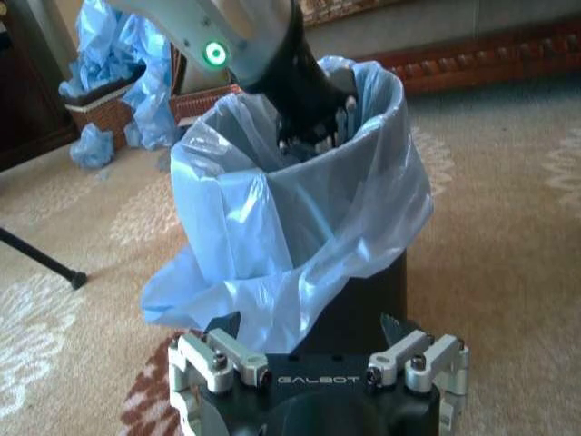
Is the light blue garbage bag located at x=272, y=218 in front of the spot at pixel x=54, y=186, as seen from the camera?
Yes
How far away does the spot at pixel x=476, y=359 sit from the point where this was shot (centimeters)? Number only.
35.7
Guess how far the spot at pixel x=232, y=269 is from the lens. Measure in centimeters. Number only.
23.5
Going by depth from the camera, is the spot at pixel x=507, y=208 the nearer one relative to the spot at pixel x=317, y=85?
No
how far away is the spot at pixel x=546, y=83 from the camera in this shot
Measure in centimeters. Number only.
79.2
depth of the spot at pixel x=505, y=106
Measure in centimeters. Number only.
76.3
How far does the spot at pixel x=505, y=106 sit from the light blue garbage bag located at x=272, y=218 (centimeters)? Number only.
82.6
